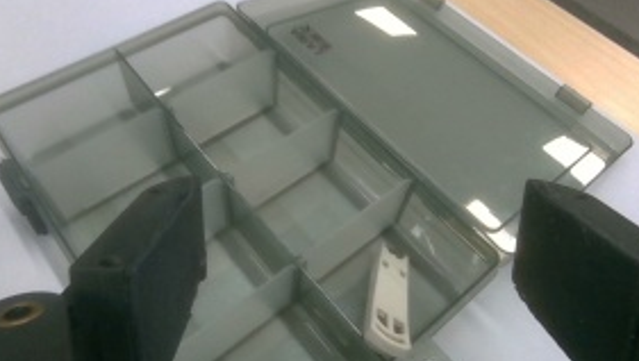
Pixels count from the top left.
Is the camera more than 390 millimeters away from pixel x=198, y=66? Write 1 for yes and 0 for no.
0

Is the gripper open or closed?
It is open.

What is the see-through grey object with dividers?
It is a plastic compartment box with its lid open.

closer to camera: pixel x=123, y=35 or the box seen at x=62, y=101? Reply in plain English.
The box seen at x=62, y=101 is nearer the lens.

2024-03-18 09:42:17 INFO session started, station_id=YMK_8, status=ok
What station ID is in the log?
The station ID in the log is YMK_8.

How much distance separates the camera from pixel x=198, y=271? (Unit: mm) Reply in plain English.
Maybe 96 millimeters.

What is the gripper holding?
Nothing, as far as can be seen.

